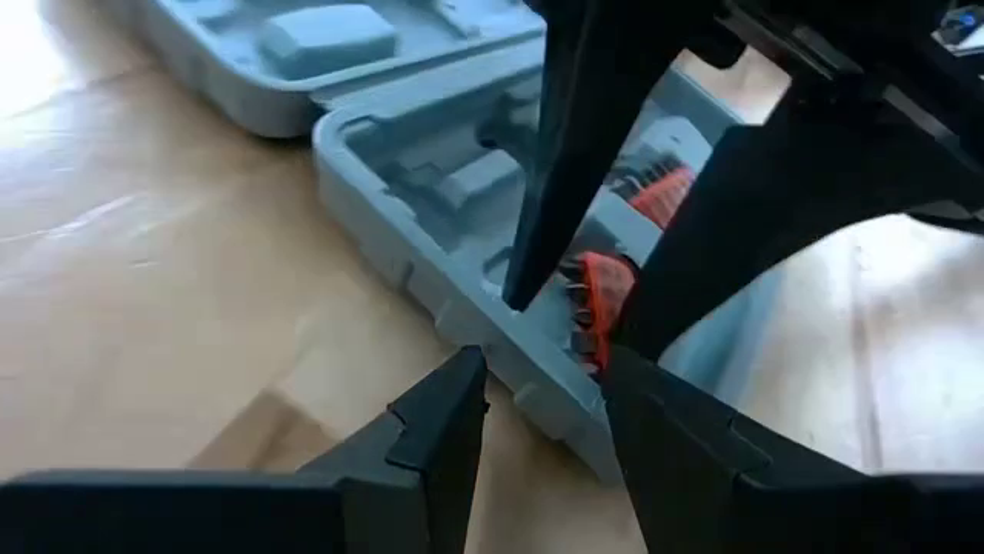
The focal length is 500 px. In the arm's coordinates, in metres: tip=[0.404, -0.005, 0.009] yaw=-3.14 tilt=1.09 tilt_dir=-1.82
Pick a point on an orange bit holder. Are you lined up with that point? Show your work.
Orange bit holder: pixel (605, 296)
Going straight down, the gripper lands at: (527, 382)
Gap right in the image ≈ 0.030 m
Gap up in the image ≈ 0.038 m
Image right, in the arm's axes = (cos(yaw), sin(yaw)) = (cos(-3.14), sin(-3.14)) = (-1.000, -0.002)
Image up, in the arm's axes = (-sin(yaw), cos(yaw)) = (0.002, -1.000)
Move = gap right * image right + gap up * image up = 0.030 * (-1.000, -0.002) + 0.038 * (0.002, -1.000) = (-0.030, -0.038) m
Goal = tip + move = (0.404, -0.005) + (-0.030, -0.038) = (0.374, -0.043) m
Length of the move = sqrt((-0.030)^2 + (-0.038)^2) = 0.048 m
Lined up (within 0.02 m)? 0.048 >= 0.02, so no
